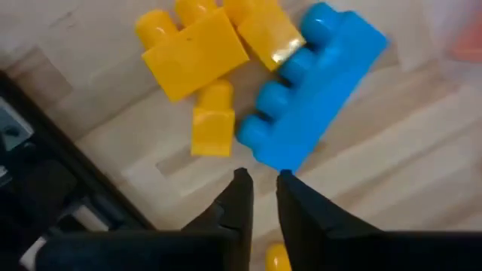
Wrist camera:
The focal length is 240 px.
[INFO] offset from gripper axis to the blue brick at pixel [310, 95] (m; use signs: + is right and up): 0.040, 0.023
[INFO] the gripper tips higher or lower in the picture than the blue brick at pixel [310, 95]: lower
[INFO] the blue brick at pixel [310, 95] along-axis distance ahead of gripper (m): 0.086
